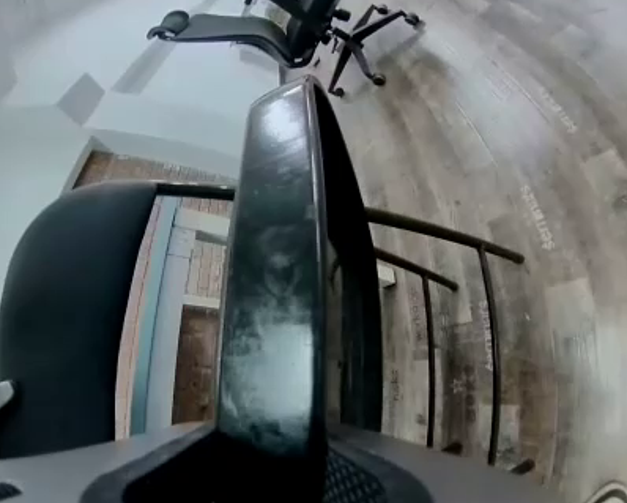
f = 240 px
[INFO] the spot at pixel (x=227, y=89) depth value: 218.6 centimetres
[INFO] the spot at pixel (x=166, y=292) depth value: 41.3 centimetres
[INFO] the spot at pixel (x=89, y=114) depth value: 106.3 centimetres
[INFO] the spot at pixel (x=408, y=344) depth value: 74.8 centimetres
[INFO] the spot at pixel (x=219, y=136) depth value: 152.4 centimetres
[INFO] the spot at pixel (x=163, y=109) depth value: 136.7 centimetres
